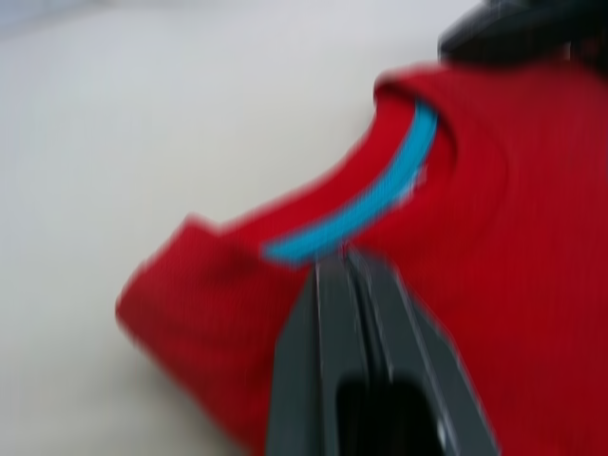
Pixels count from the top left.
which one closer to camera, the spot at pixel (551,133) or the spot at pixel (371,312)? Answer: the spot at pixel (371,312)
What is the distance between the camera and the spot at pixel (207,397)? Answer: 8.1 centimeters
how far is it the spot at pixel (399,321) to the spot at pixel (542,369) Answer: 4.4 centimeters
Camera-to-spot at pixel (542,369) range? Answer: 8.3 centimeters
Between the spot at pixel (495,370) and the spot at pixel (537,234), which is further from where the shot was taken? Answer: the spot at pixel (537,234)
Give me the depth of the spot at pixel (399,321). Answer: 6.5 centimeters
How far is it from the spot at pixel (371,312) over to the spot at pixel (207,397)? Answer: 4.2 centimeters
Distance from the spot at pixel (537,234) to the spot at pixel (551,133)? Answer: 5.4 centimeters
